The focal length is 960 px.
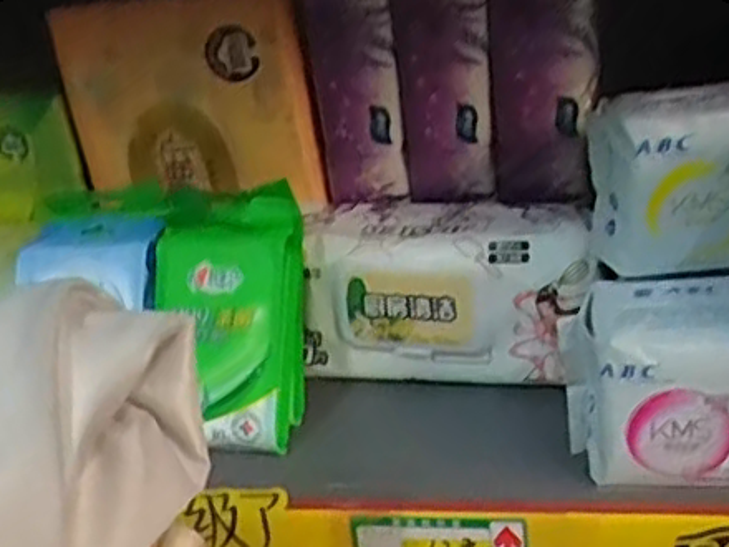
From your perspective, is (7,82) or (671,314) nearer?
(671,314)

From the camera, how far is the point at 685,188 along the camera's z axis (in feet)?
1.535

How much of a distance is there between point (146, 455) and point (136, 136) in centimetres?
34.0

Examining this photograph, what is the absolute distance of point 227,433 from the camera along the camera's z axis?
547 mm

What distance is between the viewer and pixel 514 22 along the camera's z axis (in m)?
0.554

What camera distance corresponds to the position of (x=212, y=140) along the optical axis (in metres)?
0.626

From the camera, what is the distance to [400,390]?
0.614 m

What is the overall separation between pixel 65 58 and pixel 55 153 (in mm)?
68

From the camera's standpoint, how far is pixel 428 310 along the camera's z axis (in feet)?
1.849

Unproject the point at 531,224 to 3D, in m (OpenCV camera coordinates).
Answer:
(0.097, -0.028, 0.553)

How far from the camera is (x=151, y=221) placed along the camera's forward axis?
58.6 centimetres

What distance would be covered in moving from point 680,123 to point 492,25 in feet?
0.478

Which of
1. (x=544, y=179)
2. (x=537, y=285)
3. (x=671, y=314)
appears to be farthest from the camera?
(x=544, y=179)

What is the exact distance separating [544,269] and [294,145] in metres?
0.188

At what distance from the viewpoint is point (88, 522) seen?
1.087 ft

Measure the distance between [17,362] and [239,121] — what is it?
0.334 meters

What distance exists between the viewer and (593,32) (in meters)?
0.552

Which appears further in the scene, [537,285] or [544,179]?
[544,179]

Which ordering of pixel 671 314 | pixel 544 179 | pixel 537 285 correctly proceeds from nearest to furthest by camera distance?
pixel 671 314 → pixel 537 285 → pixel 544 179

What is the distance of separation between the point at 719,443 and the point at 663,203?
0.391 ft

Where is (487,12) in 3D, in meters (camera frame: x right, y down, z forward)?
(0.072, -0.152, 0.558)

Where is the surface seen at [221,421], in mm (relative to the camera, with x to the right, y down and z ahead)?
(-81, 84, 548)

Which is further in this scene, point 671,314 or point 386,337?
point 386,337
